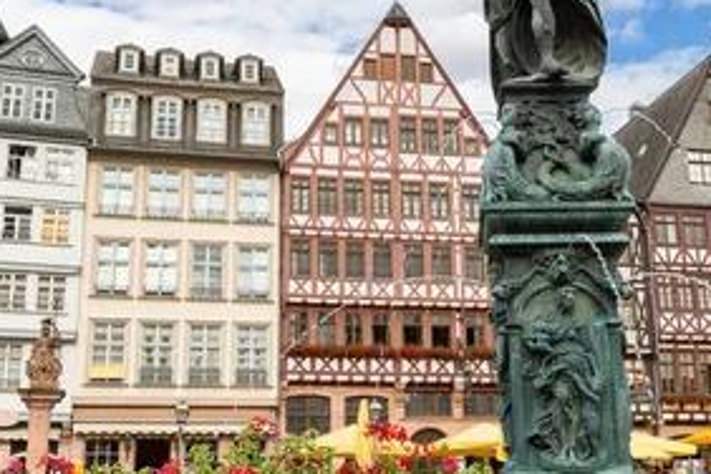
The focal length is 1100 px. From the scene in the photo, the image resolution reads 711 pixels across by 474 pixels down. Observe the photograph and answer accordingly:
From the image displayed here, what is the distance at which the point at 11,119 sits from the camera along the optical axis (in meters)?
36.7

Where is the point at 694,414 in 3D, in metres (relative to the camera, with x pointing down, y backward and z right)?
(6.10, -37.09, 11.61)

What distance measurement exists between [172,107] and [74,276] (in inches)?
266

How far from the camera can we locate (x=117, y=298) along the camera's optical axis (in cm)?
3613

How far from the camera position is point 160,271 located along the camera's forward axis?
120 ft

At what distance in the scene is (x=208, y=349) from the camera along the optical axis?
3607cm

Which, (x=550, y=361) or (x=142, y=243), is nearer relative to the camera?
(x=550, y=361)

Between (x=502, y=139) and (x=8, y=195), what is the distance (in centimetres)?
2998

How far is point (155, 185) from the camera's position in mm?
37465

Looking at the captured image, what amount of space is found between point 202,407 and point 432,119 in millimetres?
12283

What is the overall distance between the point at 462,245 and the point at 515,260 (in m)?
29.1

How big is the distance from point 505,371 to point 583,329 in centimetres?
67

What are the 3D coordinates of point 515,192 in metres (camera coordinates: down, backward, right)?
(-0.34, -8.32, 1.22)

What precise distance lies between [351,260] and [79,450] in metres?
10.1

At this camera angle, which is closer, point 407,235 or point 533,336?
point 533,336

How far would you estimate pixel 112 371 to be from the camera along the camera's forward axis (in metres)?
35.3

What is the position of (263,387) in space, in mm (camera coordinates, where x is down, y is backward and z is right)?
(4748, -35745, -2879)

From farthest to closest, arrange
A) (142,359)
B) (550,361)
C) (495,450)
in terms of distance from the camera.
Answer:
(142,359), (495,450), (550,361)

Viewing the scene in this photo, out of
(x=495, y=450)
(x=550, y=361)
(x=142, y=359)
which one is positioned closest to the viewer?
(x=550, y=361)

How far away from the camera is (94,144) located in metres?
36.9

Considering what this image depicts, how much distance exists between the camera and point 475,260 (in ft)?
122

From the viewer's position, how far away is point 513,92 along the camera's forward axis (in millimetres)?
8894

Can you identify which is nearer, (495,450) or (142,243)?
(495,450)
